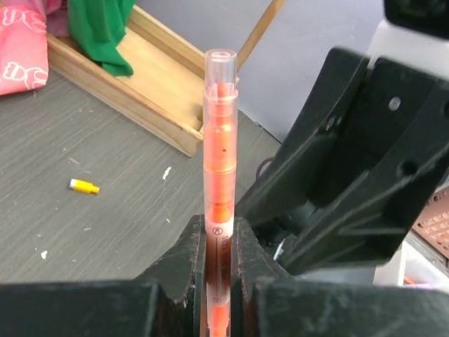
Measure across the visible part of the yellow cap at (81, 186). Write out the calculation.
Physical size ≈ 4.1 cm
Endpoints: (69, 183), (98, 190)
Size in pixels = √((98 - 69)² + (190 - 183)²) = 30 px
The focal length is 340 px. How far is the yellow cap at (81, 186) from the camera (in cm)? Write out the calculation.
Depth = focal length · physical size / size in pixels = 340 · 4.1 / 30 = 46.5 cm
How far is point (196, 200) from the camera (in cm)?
59.8
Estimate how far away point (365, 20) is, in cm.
63.5
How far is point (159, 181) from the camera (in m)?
0.582
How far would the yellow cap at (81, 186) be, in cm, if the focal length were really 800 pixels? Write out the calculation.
Depth = focal length · physical size / size in pixels = 800 · 4.1 / 30 = 109.3 cm
